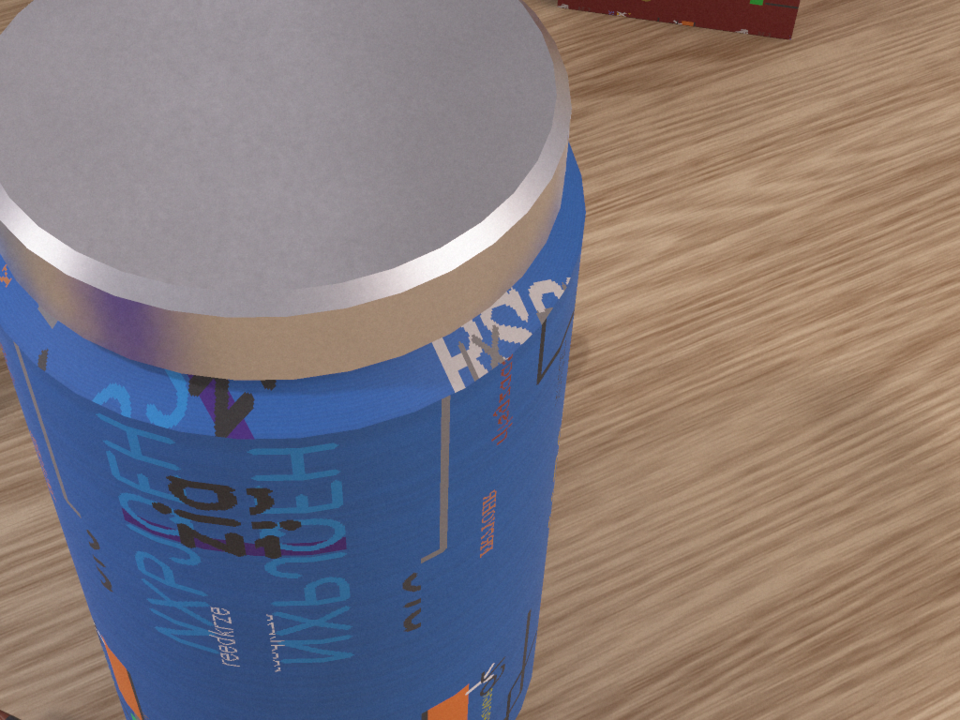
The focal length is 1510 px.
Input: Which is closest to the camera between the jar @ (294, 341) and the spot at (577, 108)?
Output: jar @ (294, 341)
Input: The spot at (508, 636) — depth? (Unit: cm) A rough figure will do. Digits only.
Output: 25
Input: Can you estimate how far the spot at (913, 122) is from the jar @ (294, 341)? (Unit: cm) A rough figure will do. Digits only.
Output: 28
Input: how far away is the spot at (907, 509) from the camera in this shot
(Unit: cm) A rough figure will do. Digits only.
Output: 32
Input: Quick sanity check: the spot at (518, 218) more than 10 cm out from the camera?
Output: Yes
